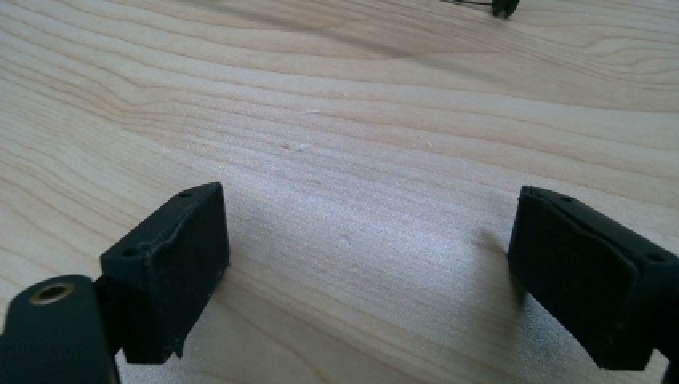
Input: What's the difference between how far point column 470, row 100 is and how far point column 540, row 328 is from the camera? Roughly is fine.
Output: 3 cm
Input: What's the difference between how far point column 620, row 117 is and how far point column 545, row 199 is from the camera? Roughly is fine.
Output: 5 cm
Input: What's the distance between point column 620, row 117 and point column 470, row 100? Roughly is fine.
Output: 5 cm
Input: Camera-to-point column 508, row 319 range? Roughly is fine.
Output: 9 cm
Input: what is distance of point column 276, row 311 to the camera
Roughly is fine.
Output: 10 cm
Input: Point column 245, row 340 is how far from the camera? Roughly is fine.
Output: 9 cm
